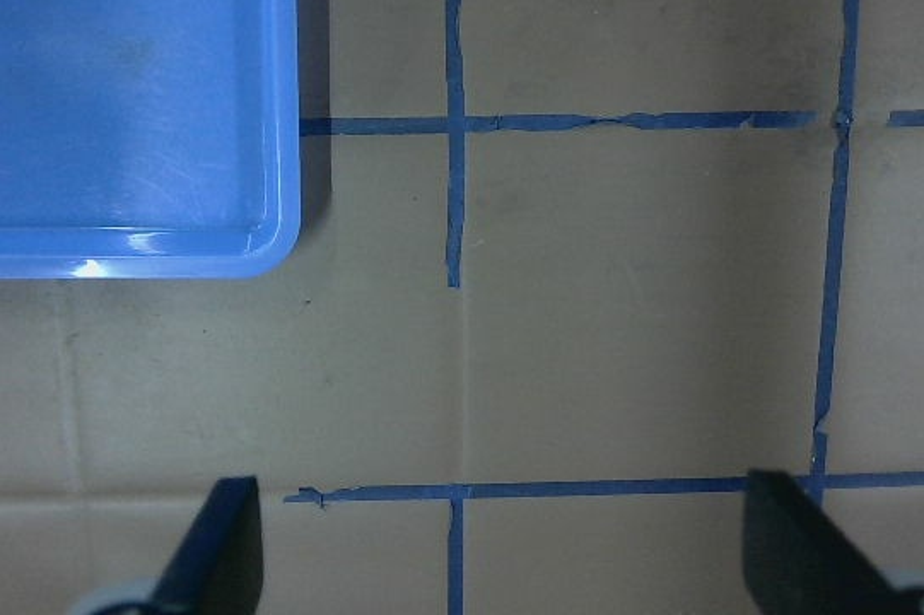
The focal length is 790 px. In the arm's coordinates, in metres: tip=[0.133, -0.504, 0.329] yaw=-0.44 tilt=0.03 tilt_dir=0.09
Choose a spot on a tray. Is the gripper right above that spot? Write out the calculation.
Tray: at (79, 35)
Where the gripper would land: (447, 246)
Offset right in the picture ≈ -0.214 m
Offset up in the picture ≈ 0.133 m
Picture right, in the arm's axes = (cos(yaw), sin(yaw)) = (cos(-0.44), sin(-0.44)) = (0.905, -0.426)
Picture up, in the arm's axes = (-sin(yaw), cos(yaw)) = (0.426, 0.905)
Move = offset right × picture right + offset up × picture up = -0.214 × (0.905, -0.426) + 0.133 × (0.426, 0.905) = (-0.137, 0.212) m
Goal = tip + move = (0.133, -0.504) + (-0.137, 0.212) = (-0.004, -0.292) m
Distance to move = √((-0.137)² + 0.212²) = 0.252 m
Lined up (within 0.02 m)? 0.252 ≥ 0.02, so no
